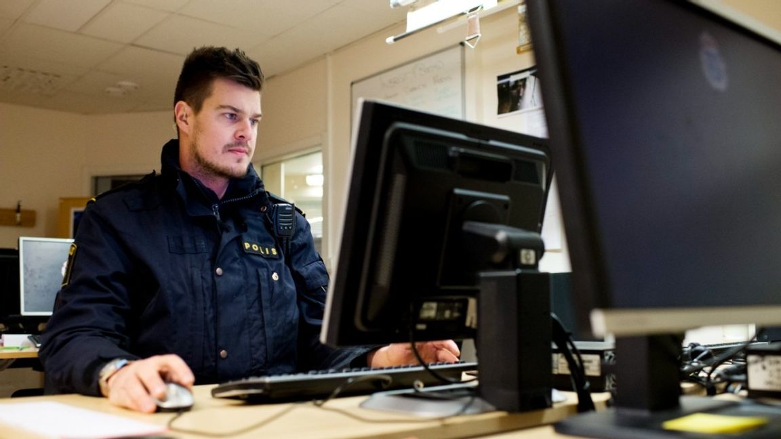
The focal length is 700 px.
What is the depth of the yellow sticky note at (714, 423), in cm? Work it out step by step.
Edge pixels: (664, 421), (759, 427)
True span ≈ 10.3 cm
Span in pixels = √((759 - 664)² + (427 - 421)²) = 95 px
Distance from the camera = focal length × true span / span in pixels = 700 × 10.3 / 95 = 75.9 cm
